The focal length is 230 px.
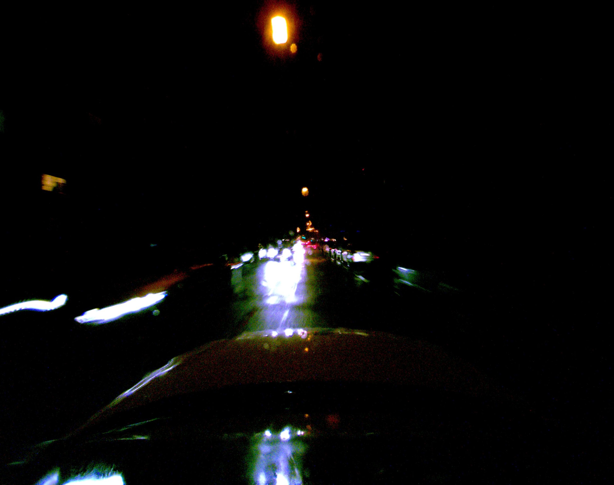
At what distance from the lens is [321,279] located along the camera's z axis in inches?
377

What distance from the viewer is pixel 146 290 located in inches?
141

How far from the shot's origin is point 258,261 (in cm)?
1897

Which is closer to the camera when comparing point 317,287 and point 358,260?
point 317,287

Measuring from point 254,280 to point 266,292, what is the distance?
2.28 meters

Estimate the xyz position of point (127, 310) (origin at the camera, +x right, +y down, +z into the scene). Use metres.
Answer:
(-2.70, 1.01, 3.37)

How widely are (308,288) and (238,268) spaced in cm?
239

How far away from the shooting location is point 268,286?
807cm

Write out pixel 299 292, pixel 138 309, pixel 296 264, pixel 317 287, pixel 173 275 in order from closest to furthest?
pixel 138 309 → pixel 173 275 → pixel 299 292 → pixel 317 287 → pixel 296 264

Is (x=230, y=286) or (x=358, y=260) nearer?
(x=230, y=286)

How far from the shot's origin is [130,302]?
3424 mm

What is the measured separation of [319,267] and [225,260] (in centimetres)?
869

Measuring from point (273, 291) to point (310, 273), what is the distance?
4389mm

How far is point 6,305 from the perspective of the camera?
20.6 ft

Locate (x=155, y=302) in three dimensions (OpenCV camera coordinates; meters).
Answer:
(-2.40, 0.93, 3.55)

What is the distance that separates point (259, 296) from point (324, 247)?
2363 cm

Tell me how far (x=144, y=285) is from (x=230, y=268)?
270 cm

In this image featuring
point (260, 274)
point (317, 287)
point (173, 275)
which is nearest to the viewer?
point (173, 275)

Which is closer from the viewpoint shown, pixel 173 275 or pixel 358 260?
pixel 173 275

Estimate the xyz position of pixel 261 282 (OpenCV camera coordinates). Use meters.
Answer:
(-1.96, 1.59, 9.02)

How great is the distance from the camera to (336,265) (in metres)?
15.3

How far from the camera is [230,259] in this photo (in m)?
6.65

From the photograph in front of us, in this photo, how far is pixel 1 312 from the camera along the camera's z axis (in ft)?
18.5
